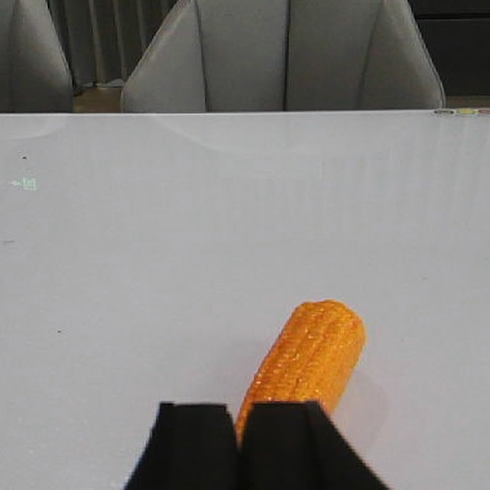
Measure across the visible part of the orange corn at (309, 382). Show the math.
Real size: about 4.6 cm
Edges: (263, 360), (341, 398)
Apparent size = sqrt((341 - 263)^2 + (398 - 360)^2) = 87 px
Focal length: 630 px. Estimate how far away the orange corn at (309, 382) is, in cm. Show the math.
Depth = focal length * real size / apparent size = 630 * 4.6 / 87 = 33.3 cm
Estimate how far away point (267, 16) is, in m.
1.009
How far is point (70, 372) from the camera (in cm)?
39.7
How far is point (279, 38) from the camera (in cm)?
101.5
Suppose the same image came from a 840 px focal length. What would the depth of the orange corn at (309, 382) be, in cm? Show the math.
Depth = focal length * real size / apparent size = 840 * 4.6 / 87 = 44.4 cm
